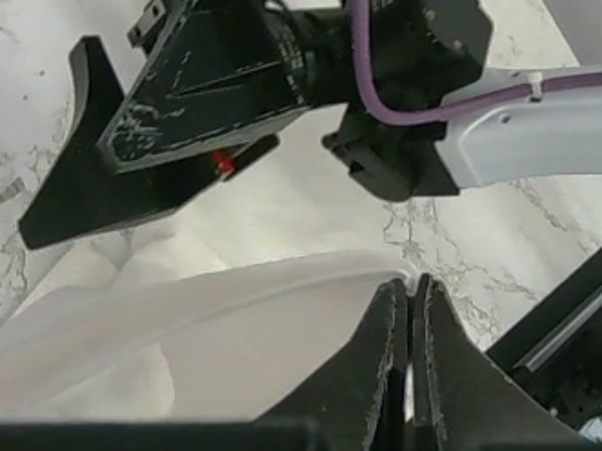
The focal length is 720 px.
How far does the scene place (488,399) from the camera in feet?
0.265

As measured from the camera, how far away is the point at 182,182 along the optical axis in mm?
371

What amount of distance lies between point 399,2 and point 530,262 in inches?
16.78

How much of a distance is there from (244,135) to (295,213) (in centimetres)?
29.8

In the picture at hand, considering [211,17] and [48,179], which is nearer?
[211,17]

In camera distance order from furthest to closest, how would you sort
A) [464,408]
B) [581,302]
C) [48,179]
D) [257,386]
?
[581,302] > [257,386] > [48,179] > [464,408]

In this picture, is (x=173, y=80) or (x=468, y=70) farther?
(x=468, y=70)

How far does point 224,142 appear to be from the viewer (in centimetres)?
29.7

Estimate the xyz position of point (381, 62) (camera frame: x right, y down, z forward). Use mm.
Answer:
(42, -85, 368)

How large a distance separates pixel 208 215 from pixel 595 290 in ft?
1.391

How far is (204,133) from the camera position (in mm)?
284

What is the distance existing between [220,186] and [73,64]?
0.649 feet

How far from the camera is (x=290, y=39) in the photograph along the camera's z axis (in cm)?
35.3

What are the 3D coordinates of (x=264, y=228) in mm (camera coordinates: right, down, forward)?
(-28, 2, 581)

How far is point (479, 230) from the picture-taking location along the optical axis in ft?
2.224

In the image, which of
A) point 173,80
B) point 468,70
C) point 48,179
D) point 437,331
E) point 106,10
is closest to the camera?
point 437,331

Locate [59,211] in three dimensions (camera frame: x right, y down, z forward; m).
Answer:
(-0.107, -0.006, 0.339)

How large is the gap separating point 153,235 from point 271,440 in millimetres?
515

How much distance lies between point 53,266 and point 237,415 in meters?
0.162

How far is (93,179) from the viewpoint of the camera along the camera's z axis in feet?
1.164

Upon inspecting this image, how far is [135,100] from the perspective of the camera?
274mm

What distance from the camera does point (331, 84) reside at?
38.5 cm
